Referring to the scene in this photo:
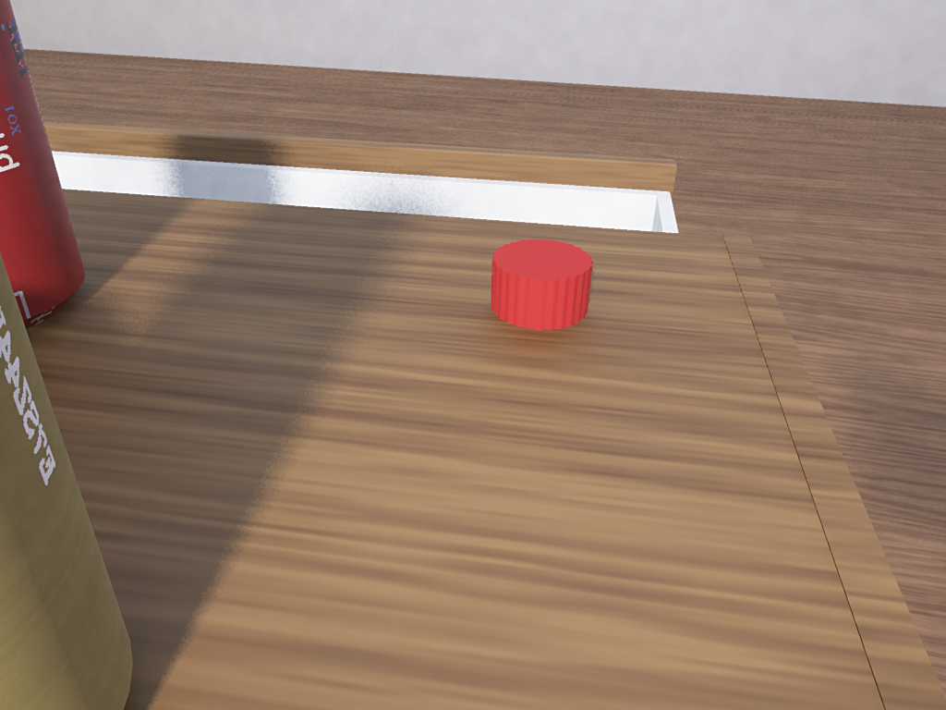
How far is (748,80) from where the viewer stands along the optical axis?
100.24 inches

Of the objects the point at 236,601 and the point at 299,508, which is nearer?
the point at 236,601

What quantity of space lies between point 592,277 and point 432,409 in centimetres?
10.2

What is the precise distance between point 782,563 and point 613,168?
0.334m

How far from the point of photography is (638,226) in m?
0.460

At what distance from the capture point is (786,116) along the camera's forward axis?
7.544ft

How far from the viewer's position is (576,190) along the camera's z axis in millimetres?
455

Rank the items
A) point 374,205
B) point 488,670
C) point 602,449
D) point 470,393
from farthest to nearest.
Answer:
point 374,205
point 470,393
point 602,449
point 488,670

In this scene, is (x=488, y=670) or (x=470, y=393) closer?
(x=488, y=670)

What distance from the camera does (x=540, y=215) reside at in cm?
46.6

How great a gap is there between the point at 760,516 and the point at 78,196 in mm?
321

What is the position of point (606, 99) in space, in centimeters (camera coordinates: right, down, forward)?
(44.1, -84.3, 246.6)

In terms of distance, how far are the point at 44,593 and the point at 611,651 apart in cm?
9.4

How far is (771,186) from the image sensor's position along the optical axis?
1.722 meters

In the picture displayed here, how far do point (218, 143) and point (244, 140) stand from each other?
0.061 feet

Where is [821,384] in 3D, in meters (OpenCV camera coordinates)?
(0.470, 0.039, 1.008)

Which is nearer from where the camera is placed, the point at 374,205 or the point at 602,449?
the point at 602,449

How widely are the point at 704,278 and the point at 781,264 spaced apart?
46.08 inches

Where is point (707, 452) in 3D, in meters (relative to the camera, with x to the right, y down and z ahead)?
(0.059, 0.025, 0.190)

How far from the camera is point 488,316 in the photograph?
0.821 ft

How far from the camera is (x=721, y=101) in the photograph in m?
2.471

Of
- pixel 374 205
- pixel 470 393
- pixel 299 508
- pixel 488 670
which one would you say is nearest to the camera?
pixel 488 670

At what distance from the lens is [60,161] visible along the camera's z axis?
1.636ft
